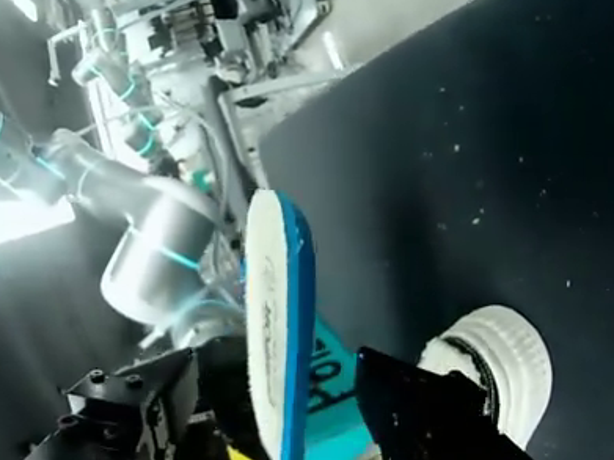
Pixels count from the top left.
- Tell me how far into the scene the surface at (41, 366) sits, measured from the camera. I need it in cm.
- Roughly 242.5cm.
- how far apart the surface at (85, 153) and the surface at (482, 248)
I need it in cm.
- Roughly 58.2cm.
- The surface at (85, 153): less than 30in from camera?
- Yep.
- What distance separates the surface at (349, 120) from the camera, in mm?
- Roughly 279mm.
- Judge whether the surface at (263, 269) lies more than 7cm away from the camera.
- Yep.
